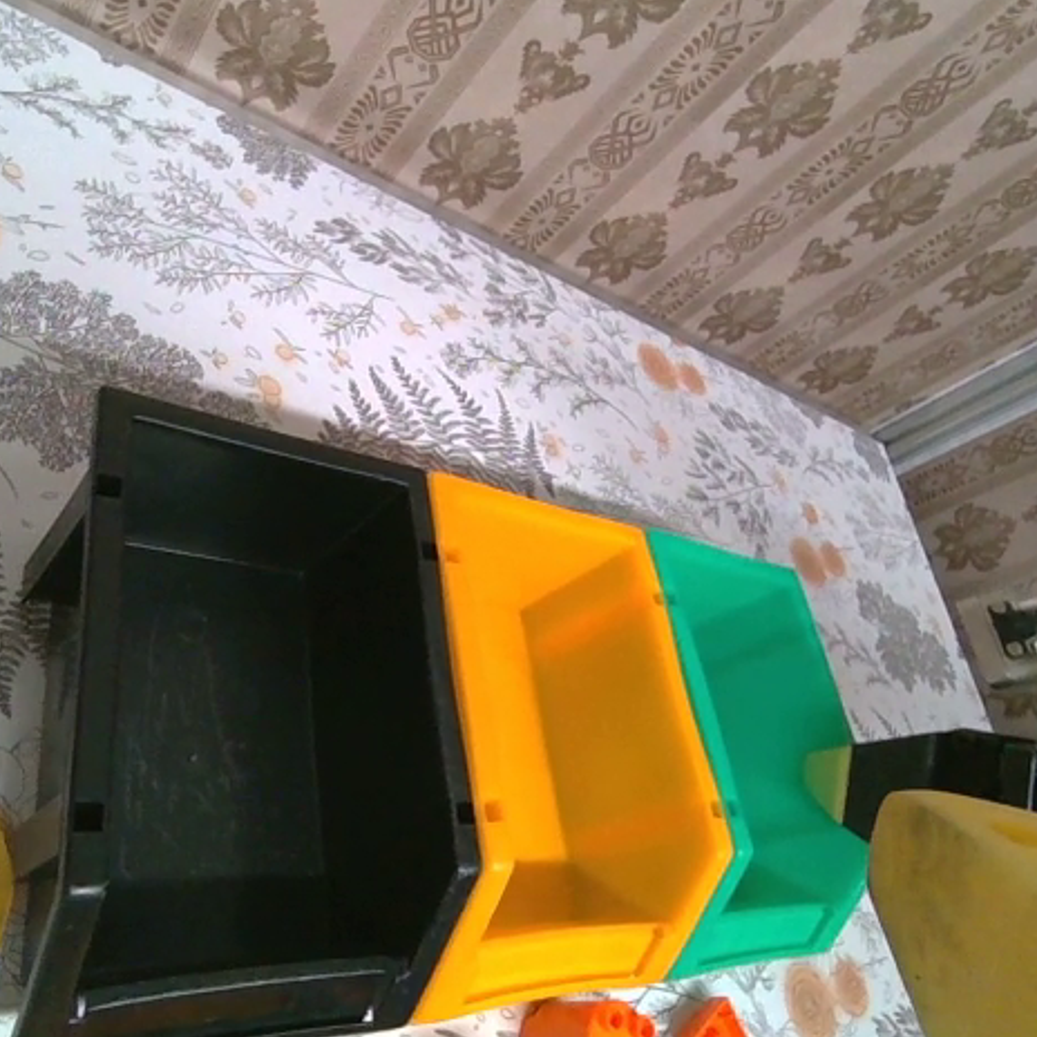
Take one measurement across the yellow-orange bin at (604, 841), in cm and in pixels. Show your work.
True span: about 18.1 cm
Edges: (571, 991), (585, 515)
Span in the image = sqrt((585 - 571)^2 + (991 - 515)^2) = 476 px
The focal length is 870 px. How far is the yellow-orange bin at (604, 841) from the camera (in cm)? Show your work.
Distance = focal length * true span / span in the image = 870 * 18.1 / 476 = 33.1 cm
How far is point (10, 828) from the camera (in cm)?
26.1
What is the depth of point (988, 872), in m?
0.07
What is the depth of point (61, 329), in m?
0.35
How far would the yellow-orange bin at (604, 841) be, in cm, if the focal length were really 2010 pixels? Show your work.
Distance = focal length * true span / span in the image = 2010 * 18.1 / 476 = 76.4 cm
